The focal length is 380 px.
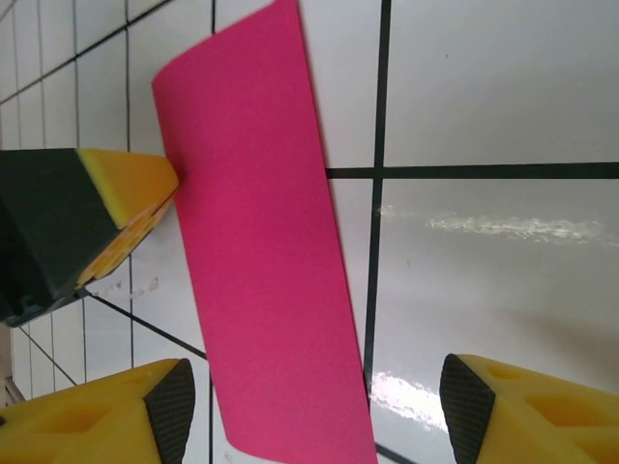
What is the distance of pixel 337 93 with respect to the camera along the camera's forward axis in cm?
14.3

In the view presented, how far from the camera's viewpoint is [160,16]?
0.224m

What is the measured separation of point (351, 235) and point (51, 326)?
1.369ft

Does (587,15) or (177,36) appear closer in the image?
(587,15)

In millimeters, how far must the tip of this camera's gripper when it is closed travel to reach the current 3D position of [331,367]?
63

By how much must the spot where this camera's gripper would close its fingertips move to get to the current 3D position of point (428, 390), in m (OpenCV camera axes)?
(0.037, 0.016, 0.032)

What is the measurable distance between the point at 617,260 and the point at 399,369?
7.2 centimetres

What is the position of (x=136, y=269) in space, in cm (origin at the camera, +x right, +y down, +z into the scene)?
(-12.0, 2.3, 26.4)

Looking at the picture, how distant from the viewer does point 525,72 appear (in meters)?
0.101

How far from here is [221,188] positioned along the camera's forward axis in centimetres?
19.1

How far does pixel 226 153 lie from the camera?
0.610ft

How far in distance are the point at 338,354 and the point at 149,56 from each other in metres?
0.211

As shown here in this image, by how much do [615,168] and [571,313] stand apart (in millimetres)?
37

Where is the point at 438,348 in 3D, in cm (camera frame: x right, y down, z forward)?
(4.2, 3.6, 12.2)

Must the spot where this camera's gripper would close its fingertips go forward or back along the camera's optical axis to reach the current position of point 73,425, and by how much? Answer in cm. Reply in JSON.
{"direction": "back", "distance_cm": 2.3}

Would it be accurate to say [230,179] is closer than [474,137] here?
No

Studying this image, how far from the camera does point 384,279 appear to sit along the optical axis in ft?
0.440

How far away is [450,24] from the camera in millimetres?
113

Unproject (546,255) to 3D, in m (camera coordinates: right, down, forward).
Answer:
(0.063, 0.005, 0.101)

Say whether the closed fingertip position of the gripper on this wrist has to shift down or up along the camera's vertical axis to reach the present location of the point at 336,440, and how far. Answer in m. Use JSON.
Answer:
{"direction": "down", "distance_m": 0.048}

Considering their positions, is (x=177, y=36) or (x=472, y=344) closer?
(x=472, y=344)

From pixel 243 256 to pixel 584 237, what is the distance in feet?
0.442

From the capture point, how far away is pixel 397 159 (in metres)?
0.128

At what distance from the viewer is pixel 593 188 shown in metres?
0.093

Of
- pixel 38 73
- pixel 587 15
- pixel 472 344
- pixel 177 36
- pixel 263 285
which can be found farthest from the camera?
pixel 38 73

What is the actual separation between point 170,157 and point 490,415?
0.205 metres

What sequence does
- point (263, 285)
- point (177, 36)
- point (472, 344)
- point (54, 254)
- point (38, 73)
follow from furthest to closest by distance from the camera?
point (38, 73) → point (177, 36) → point (263, 285) → point (54, 254) → point (472, 344)
